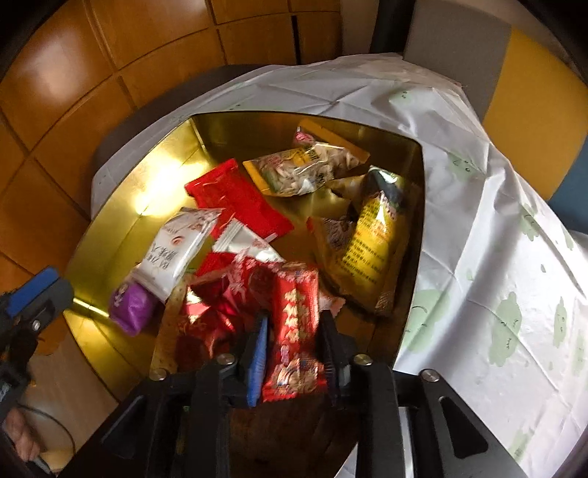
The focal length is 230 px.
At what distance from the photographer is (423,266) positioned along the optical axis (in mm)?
156

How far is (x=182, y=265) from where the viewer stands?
148 mm

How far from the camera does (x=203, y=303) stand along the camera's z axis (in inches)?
4.45

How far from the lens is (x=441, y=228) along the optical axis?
0.168 m

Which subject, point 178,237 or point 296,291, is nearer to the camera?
point 296,291

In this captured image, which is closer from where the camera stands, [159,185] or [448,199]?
[448,199]

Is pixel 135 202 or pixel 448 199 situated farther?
pixel 135 202

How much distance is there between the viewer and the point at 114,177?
0.284 metres

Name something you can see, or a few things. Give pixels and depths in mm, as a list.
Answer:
- tin (121, 221): 199 mm
- red patterned snack bar (296, 327): 106 mm

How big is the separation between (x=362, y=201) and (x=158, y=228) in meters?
0.200

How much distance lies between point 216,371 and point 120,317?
0.128m

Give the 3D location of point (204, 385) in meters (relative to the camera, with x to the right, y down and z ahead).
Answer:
(-0.029, 0.043, 0.062)

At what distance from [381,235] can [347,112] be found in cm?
23.7

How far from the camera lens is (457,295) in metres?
0.145

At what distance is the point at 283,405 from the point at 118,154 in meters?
0.512

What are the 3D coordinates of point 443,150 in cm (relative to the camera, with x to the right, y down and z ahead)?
(19.2, -13.4, 21.6)

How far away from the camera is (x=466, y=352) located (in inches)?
4.84

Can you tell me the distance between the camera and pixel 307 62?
2.688 ft
